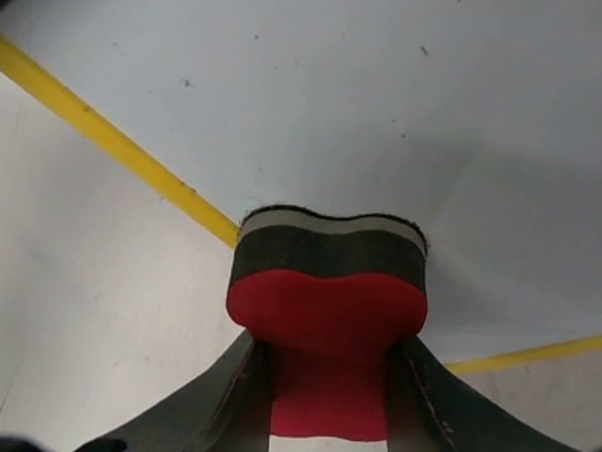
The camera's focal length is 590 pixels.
Q: In this image, is the point at (234, 104) over 20 centimeters away from the camera?
A: no
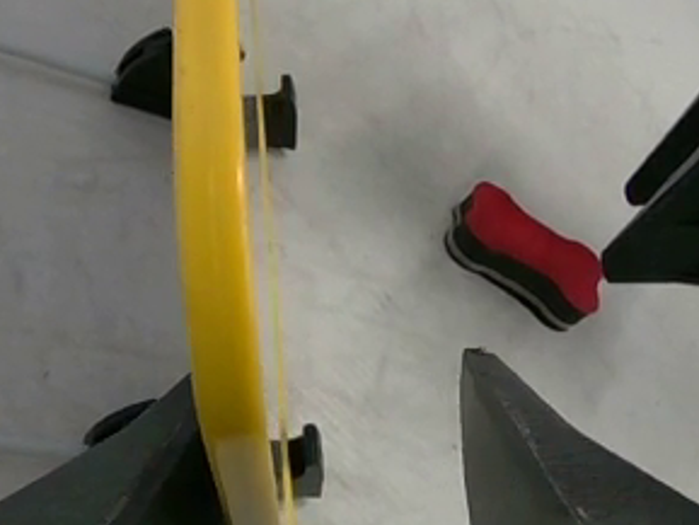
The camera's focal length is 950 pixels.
Q: In this image, is the point at (530, 93) over 40 centimeters away from the camera?
A: yes
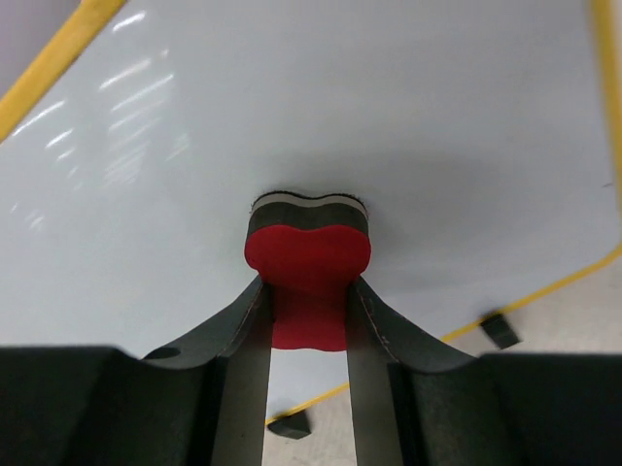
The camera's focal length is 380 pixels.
Q: In this image, is the point at (81, 297) over 10 centimeters away from the camera?
A: yes
